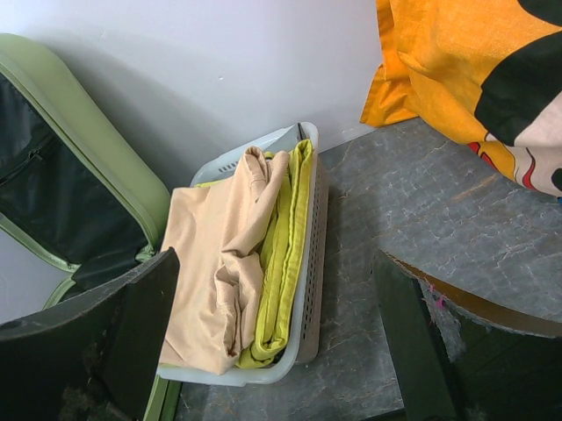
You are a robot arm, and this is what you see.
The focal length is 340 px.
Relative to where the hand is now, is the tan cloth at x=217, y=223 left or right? left
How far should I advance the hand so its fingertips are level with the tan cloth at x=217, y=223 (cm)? ~21.6 centimeters
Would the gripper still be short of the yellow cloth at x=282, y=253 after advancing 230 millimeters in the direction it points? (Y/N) N
